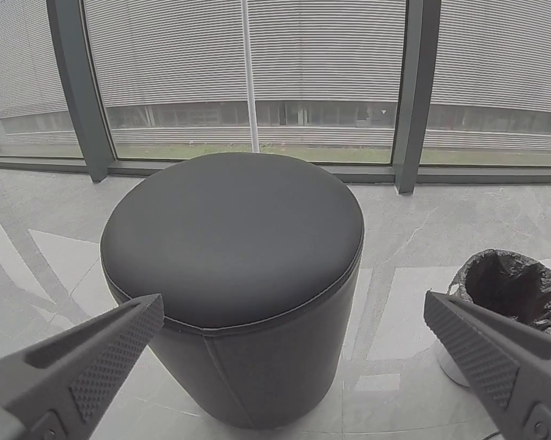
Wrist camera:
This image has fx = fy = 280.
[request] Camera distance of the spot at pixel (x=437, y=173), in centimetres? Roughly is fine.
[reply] Somewhere near 107 centimetres.
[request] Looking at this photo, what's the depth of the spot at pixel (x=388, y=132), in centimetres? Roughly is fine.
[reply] The camera is 104 centimetres from the spot at pixel (x=388, y=132).
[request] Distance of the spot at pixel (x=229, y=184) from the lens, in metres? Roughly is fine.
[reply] Roughly 0.36 metres from the viewpoint.
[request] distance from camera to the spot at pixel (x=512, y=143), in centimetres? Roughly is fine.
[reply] It's roughly 97 centimetres from the lens.
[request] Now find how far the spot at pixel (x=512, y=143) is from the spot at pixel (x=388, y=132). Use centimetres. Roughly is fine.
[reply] About 61 centimetres, straight-line.
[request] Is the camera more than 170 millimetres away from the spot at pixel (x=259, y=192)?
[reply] Yes
